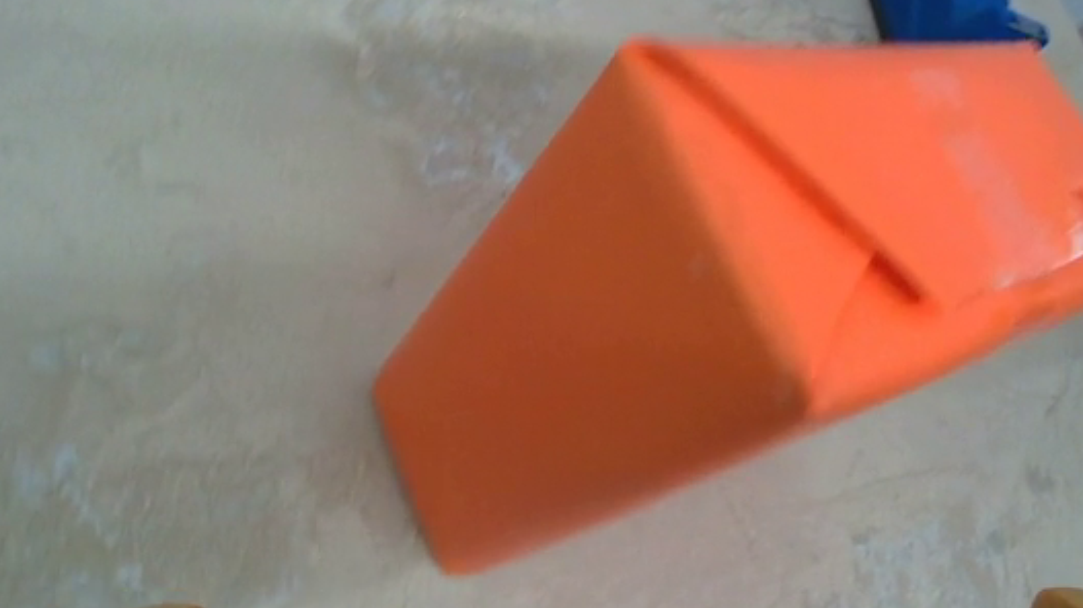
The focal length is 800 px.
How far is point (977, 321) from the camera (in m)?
0.14
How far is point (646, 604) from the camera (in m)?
0.26
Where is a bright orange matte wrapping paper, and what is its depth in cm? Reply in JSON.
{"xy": [759, 241], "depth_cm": 12.5}
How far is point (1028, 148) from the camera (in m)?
0.18
